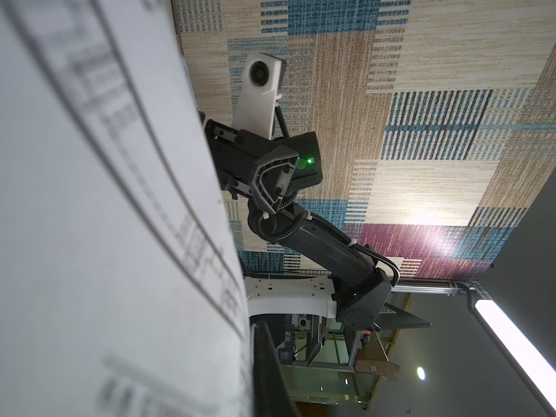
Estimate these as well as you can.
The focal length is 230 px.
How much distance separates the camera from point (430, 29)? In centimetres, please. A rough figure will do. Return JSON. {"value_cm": 53}
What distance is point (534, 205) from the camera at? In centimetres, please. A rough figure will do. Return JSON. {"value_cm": 72}
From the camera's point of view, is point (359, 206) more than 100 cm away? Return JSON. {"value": false}
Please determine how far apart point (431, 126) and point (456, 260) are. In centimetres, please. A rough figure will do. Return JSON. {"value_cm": 45}
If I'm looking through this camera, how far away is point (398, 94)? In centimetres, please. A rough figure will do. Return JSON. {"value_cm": 59}
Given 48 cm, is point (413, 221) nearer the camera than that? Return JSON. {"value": false}
